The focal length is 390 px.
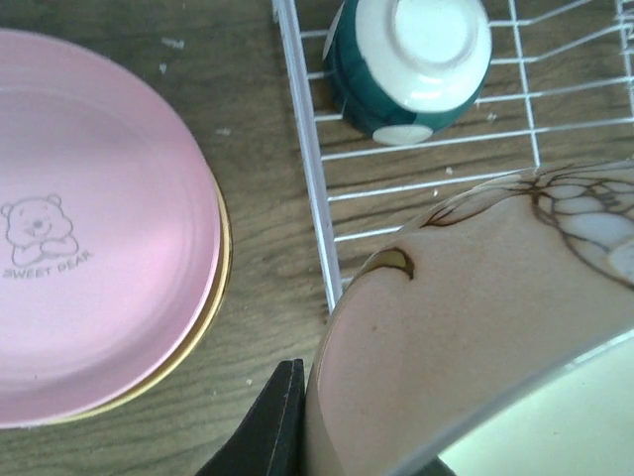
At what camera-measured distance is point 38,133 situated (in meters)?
0.214

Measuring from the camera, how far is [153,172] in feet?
0.752

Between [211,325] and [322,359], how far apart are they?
211 millimetres

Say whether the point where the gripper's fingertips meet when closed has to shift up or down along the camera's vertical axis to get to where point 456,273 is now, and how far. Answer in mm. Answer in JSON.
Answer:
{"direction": "up", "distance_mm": 29}

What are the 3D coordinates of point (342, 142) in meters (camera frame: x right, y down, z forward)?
(0.016, -0.076, 0.300)

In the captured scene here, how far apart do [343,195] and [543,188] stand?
0.223 m

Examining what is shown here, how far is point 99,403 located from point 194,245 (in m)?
0.098

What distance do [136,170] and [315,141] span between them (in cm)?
11.8

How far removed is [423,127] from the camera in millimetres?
256

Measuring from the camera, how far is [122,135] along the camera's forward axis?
0.223 meters

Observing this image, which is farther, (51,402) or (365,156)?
(365,156)

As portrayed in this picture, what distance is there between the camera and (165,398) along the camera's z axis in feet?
0.868

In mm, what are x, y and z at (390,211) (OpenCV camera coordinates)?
(55, -24, 308)

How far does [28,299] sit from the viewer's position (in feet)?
0.706

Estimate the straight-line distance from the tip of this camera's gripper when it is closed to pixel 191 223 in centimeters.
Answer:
16.5

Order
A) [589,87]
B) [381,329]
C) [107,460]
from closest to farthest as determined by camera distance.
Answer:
[381,329] → [107,460] → [589,87]

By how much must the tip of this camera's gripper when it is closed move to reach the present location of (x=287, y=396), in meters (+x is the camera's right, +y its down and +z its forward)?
(-0.007, -0.006, -0.023)

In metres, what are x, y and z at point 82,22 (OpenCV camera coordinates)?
(-0.162, -0.148, 0.260)

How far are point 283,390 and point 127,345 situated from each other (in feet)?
0.614

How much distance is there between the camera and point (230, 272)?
26.9cm

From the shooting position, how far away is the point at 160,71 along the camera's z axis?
271mm

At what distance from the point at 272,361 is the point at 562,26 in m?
0.391

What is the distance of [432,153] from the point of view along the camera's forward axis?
1.043ft

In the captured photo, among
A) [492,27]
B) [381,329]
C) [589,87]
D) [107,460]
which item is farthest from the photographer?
[589,87]

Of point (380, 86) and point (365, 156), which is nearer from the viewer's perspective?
point (380, 86)

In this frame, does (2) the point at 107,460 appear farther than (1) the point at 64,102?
Yes

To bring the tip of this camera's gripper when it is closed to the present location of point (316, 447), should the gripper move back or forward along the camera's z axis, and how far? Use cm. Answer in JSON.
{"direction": "back", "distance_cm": 2.6}
